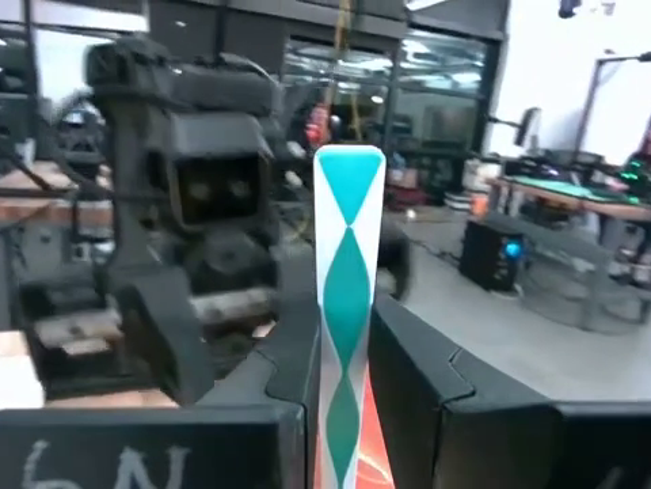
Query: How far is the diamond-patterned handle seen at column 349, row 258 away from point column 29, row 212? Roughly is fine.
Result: 165 cm
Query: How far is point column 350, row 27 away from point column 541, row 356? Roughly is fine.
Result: 354 cm
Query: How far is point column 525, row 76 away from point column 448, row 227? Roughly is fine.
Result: 181 cm
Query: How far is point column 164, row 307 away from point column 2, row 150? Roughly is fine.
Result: 186 cm
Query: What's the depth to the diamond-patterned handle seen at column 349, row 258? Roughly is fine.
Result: 9 cm
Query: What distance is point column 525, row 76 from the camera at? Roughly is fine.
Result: 457 cm
